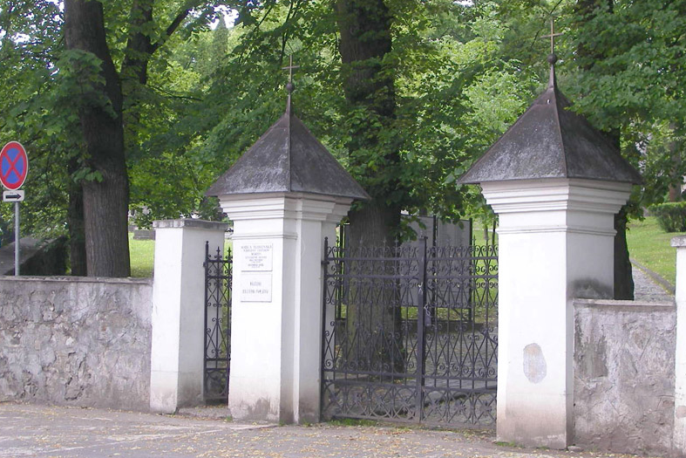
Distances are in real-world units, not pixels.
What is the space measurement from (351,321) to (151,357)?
2401 mm

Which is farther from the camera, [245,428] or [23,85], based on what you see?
[23,85]

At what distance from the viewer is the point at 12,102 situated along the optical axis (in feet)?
55.8

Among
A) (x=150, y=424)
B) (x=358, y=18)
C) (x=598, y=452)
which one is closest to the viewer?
(x=598, y=452)

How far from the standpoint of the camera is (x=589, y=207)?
370 inches

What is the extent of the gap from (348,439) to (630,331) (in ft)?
9.33

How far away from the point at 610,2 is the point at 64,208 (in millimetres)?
12630

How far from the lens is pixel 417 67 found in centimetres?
1526

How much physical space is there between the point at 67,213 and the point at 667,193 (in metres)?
12.0

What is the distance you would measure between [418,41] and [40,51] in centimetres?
629

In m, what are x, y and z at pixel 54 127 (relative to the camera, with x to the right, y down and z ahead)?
(-4.06, -1.42, 14.48)

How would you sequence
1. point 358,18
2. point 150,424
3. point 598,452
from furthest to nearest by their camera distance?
1. point 358,18
2. point 150,424
3. point 598,452

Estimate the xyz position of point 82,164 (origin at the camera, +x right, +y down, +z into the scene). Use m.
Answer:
(-4.12, -1.02, 16.27)

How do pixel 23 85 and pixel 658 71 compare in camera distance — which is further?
pixel 23 85

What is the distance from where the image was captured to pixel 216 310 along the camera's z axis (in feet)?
38.6

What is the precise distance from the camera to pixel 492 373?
388 inches

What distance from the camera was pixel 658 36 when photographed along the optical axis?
427 inches

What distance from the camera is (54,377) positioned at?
12668 millimetres

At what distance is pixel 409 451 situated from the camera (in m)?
9.00

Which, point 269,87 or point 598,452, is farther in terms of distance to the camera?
point 269,87

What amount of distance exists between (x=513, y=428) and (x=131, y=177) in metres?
13.8

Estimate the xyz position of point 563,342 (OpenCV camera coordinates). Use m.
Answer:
(1.98, 1.02, 9.15)

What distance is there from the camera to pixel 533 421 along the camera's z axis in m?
9.29
